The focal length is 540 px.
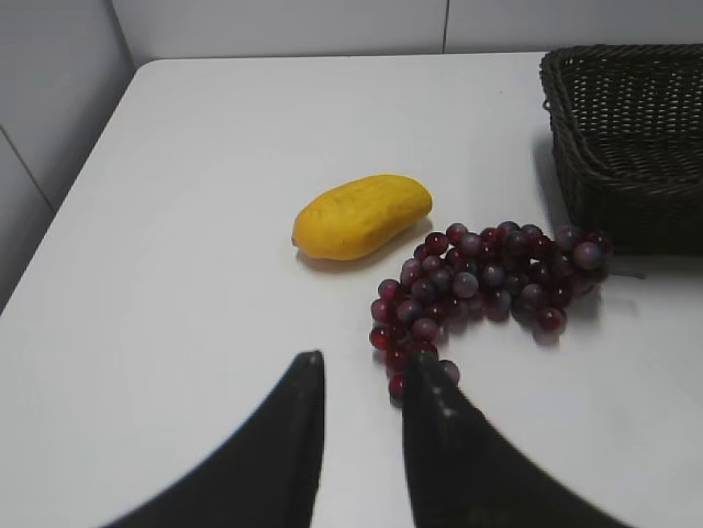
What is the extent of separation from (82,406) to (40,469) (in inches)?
1.66

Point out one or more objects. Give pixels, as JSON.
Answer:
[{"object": "basket", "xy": [626, 165]}]

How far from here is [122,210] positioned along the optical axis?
19.00 inches

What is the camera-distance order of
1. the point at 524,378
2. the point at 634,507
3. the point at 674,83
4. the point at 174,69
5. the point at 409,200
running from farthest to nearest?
the point at 174,69
the point at 674,83
the point at 409,200
the point at 524,378
the point at 634,507

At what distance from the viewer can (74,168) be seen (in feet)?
1.863

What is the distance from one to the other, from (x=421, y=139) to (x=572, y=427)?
0.318m

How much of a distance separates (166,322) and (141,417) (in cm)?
7.3

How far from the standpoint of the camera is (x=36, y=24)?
0.494 m

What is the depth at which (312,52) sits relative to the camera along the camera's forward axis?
689mm

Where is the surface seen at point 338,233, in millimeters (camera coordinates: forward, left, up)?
(408, 10, 9)

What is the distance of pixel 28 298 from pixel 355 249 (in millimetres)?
252

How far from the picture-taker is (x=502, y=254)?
395mm

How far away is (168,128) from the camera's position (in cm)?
57.3

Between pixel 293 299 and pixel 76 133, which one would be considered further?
pixel 76 133

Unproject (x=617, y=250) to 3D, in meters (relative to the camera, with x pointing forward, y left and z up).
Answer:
(0.443, -0.216, -0.003)

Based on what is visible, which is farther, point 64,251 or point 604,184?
point 64,251

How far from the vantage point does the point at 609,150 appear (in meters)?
0.540

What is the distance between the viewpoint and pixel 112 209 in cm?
48.4
